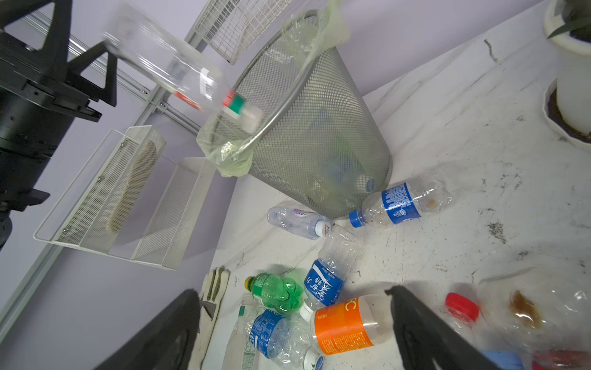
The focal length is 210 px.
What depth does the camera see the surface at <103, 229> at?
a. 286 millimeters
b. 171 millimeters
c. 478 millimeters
c
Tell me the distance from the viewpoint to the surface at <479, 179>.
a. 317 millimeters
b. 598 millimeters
a
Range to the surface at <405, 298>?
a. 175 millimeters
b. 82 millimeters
b
